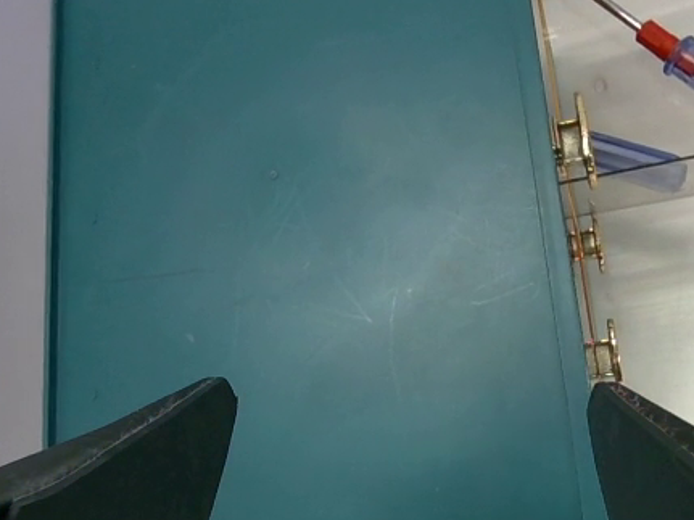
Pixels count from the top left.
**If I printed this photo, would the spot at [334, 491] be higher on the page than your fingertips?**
No.

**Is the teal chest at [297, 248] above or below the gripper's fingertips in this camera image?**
The teal chest at [297, 248] appears above the gripper's fingertips in the camera image.

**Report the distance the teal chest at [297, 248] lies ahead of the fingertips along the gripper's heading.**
Around 0.10 metres to go.

